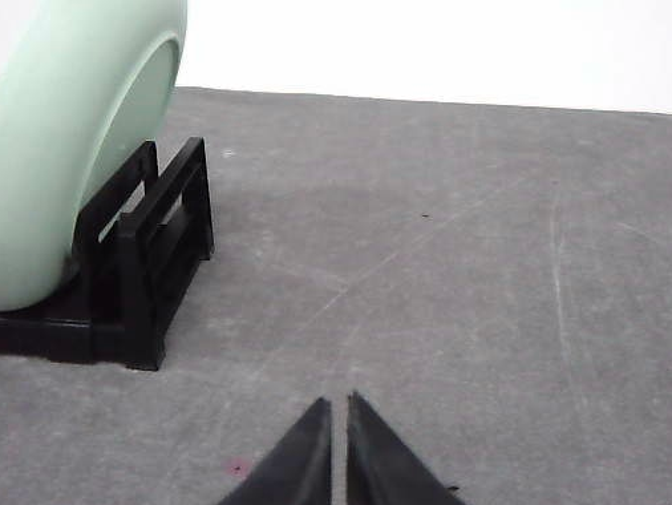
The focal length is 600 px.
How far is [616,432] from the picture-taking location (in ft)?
0.898

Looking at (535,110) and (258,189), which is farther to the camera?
(535,110)

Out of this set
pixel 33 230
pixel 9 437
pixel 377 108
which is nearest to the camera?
pixel 33 230

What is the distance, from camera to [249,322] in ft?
1.091

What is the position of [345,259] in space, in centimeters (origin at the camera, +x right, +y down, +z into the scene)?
(0.7, 0.5, 39.3)

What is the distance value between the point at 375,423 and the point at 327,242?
303 mm

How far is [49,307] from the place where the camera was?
29.4 centimetres

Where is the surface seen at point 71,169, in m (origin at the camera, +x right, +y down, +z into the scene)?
(-0.101, -0.032, 0.232)

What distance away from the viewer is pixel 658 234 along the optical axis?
439 millimetres

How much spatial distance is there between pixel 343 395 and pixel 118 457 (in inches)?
4.04

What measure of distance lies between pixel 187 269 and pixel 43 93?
0.157 m

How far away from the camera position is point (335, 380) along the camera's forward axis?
29.5cm

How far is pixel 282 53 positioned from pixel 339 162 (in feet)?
0.693

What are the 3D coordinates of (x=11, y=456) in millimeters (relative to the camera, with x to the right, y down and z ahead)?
(-135, 85, 248)

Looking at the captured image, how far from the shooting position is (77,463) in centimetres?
24.7

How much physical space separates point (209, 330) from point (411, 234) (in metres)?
0.168

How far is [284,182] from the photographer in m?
0.491

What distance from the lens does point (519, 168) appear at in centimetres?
53.6

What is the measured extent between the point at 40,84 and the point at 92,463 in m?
0.150

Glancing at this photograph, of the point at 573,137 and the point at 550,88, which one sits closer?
the point at 573,137

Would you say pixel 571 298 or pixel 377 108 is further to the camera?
pixel 377 108

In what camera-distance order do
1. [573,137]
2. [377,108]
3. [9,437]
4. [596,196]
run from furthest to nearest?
[377,108], [573,137], [596,196], [9,437]

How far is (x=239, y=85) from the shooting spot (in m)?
0.696
